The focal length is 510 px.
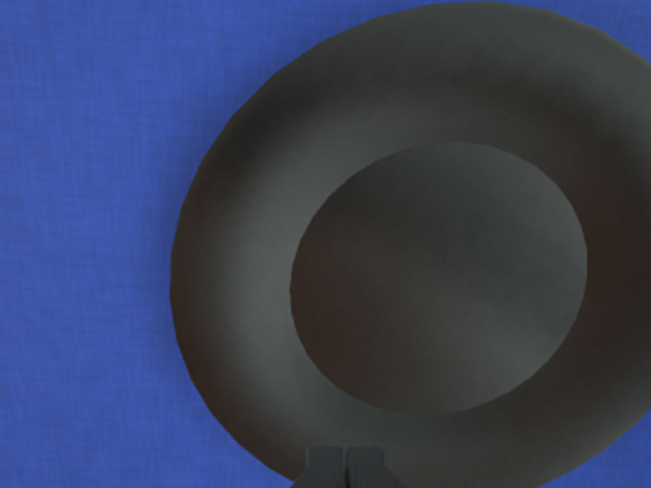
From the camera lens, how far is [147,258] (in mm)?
235

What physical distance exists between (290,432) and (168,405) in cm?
6.5

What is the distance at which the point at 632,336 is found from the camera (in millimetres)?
245

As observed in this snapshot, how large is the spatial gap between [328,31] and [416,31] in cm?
3.6

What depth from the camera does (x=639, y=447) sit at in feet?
0.929

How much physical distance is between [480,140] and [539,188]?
36mm

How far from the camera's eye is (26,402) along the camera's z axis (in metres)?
0.259

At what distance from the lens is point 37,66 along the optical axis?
0.207 m

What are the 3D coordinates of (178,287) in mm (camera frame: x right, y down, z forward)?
(-64, 19, 221)

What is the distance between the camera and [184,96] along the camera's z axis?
0.213 m

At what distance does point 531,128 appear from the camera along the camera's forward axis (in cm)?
21.4

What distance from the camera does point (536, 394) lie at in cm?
26.0

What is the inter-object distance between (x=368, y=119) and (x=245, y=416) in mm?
151

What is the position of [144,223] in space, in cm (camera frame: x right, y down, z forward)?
(-8.1, -0.9, 23.0)

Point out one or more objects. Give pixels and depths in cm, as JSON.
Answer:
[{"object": "plate", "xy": [448, 250], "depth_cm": 23.5}]
